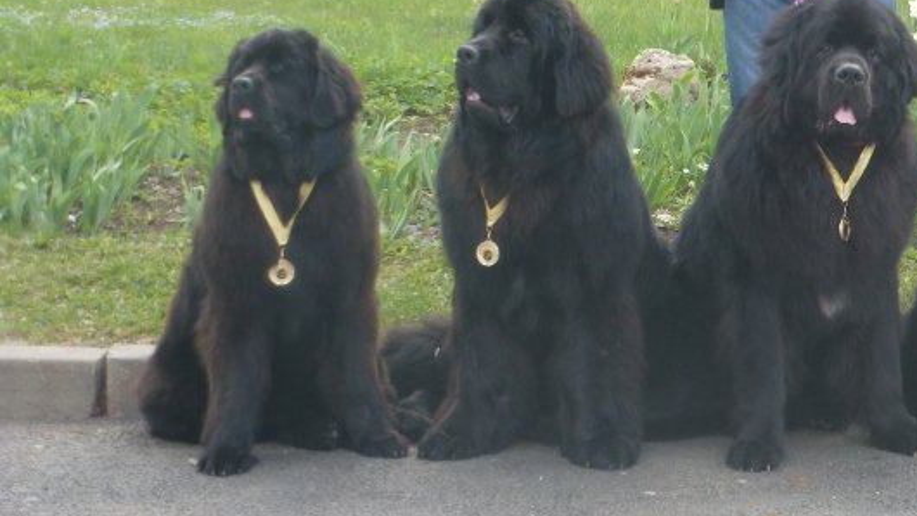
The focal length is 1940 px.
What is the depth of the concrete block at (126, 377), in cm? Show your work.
Endpoints: (130, 344), (125, 419)
True span ≈ 23.9 cm
Span in the image = √((130 − 125)² + (419 − 344)²) = 75 px
Distance from the camera = focal length × true span ÷ span in the image = 1940 × 23.9 ÷ 75 = 618.2 cm
